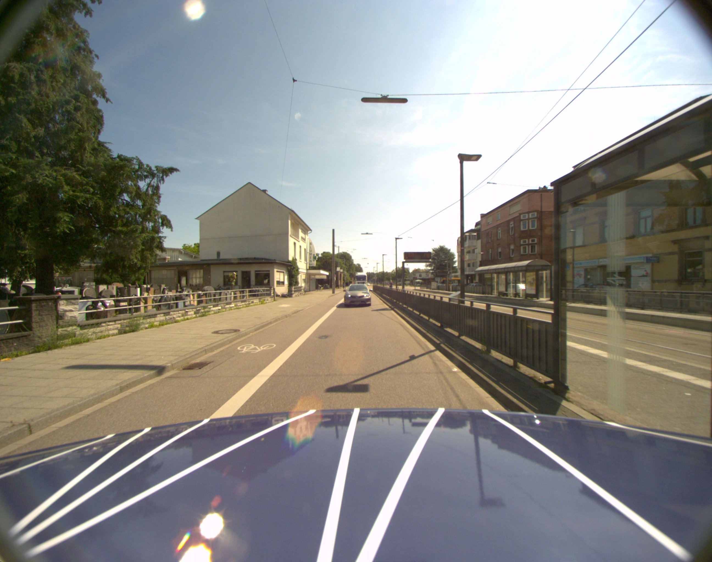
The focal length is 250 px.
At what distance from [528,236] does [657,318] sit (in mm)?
29155

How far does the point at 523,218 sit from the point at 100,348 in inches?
1699

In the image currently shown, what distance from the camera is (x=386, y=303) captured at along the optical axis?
699 inches

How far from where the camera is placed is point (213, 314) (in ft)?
36.8

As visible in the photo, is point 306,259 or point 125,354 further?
point 306,259

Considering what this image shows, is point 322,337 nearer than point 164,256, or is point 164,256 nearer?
point 322,337

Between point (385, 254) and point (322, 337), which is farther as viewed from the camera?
point (385, 254)

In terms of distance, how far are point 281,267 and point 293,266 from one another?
2346mm

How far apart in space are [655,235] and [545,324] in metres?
27.4

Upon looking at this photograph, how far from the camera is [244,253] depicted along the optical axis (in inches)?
1197

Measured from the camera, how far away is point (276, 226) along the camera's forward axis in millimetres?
30093

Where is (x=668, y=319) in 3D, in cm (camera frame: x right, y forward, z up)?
(1160, 931, -132)

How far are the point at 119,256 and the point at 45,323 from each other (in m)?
4.95

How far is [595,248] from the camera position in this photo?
25.1 m

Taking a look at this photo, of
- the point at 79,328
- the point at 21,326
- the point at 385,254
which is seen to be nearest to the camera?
the point at 21,326

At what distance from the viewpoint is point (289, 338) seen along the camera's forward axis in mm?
7693

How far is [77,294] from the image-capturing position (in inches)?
443

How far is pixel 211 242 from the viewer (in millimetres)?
31560

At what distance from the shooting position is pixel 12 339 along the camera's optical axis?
4.75m

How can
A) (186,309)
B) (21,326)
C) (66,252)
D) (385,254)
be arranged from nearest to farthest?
1. (21,326)
2. (66,252)
3. (186,309)
4. (385,254)

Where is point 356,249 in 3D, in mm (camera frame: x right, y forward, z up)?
(-151, 35430, 4887)

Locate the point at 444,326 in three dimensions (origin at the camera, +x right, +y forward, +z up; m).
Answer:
(2.54, 7.30, -1.26)

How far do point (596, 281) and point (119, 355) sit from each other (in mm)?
36010
